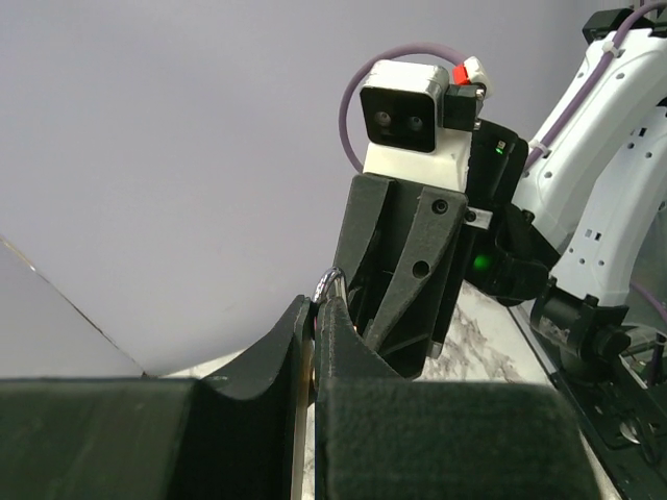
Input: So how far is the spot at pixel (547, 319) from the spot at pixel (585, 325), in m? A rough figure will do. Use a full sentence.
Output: distance from the spot at pixel (547, 319) to the spot at pixel (585, 325) is roughly 0.04 m
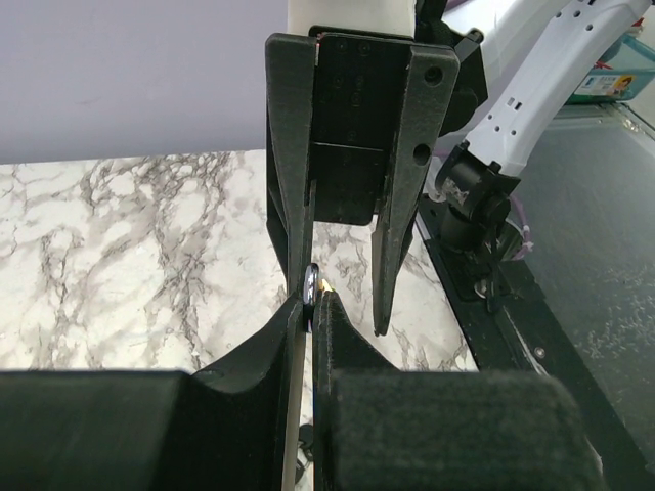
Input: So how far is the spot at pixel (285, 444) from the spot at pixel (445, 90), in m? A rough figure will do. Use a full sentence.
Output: distance from the spot at pixel (285, 444) to the spot at pixel (445, 90) is roughly 0.16 m
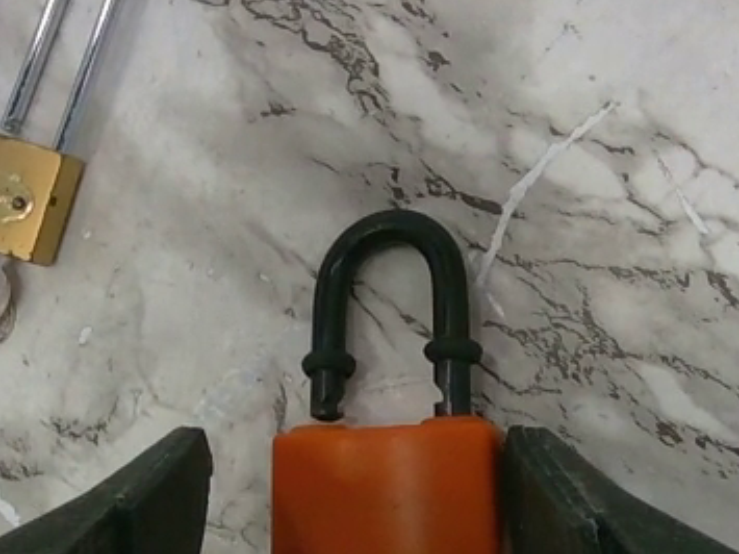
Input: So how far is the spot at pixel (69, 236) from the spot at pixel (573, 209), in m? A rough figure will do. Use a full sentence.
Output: distance from the spot at pixel (69, 236) to the spot at pixel (573, 209) is roughly 0.12 m
